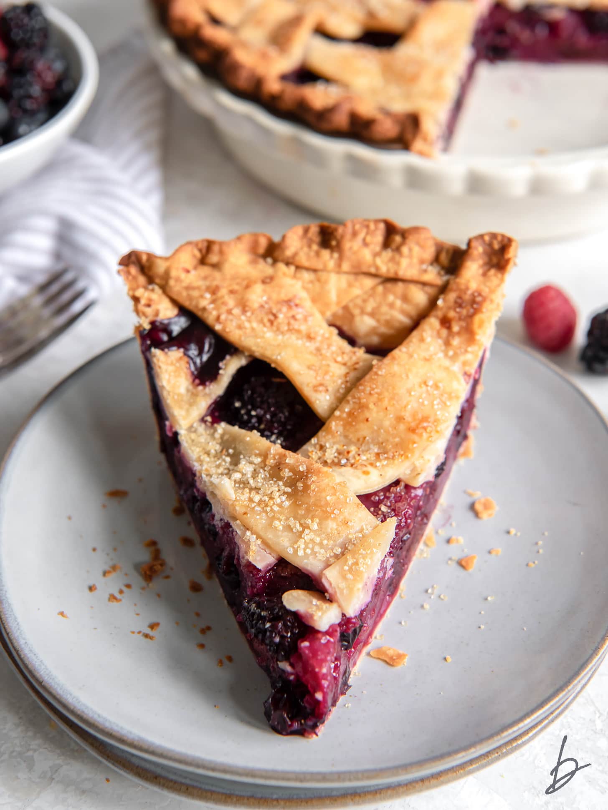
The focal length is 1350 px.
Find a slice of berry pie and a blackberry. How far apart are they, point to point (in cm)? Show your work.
Slice of berry pie: at (315, 422), depth ~ 30.1 cm
Blackberry: at (267, 407), depth ~ 30.3 cm
Offset in the image plane ~ 1.1 cm
Depth offset = 30.3 - 30.1 = 0.2 cm
Total distance = sqrt(offset in the image plane**2 + depth offset**2) = sqrt(1.1**2 + 0.2**2) = 1.1 cm
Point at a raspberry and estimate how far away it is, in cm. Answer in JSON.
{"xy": [550, 318], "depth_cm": 36.2}
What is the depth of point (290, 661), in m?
0.26
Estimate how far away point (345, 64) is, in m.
0.41
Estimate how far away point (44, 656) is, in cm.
26.9
